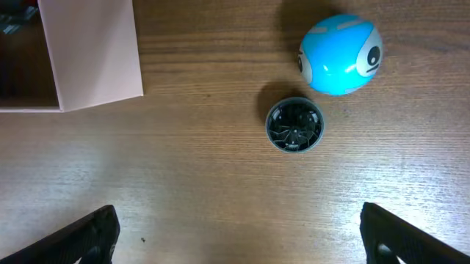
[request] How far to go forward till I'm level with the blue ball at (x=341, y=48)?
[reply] 0.101 m.
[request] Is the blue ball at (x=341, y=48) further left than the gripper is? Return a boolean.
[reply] False
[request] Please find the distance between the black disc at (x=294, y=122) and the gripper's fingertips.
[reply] 0.136 m.
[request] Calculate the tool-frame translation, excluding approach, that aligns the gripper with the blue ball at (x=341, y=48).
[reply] 0.075 m to the right, then 0.055 m up.
